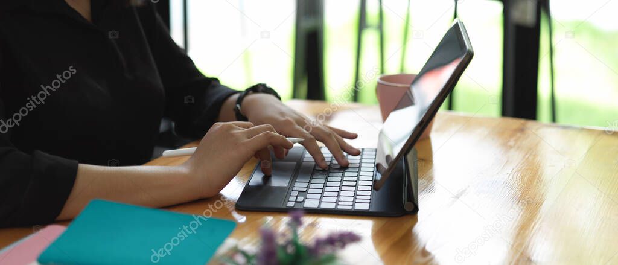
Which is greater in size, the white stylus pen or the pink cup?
The white stylus pen is larger.
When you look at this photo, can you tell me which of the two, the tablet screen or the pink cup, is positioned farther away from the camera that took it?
Probably the pink cup.
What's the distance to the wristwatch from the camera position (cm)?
About 114.7 centimetres.
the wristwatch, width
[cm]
It's about 4.1 centimetres across.
